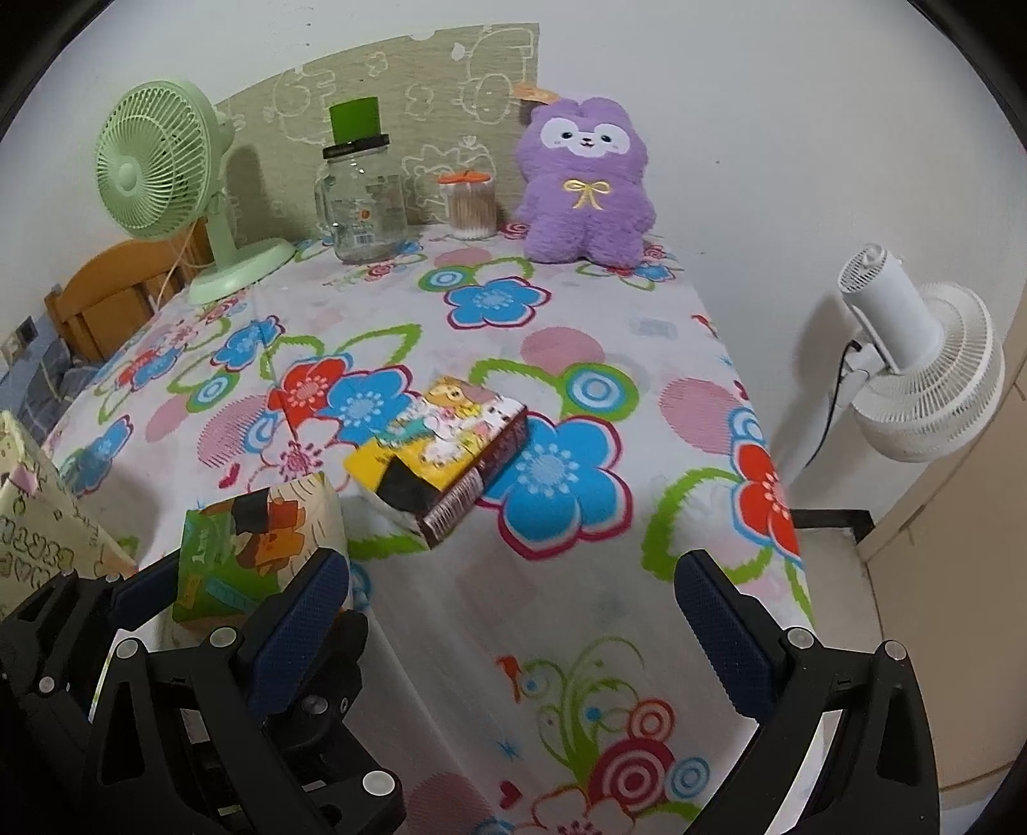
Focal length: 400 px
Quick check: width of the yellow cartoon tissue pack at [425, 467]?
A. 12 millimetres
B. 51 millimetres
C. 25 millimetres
B. 51 millimetres
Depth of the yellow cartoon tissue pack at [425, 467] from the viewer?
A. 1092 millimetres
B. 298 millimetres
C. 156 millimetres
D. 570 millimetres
C. 156 millimetres
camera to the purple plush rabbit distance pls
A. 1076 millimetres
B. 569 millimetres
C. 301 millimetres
C. 301 millimetres
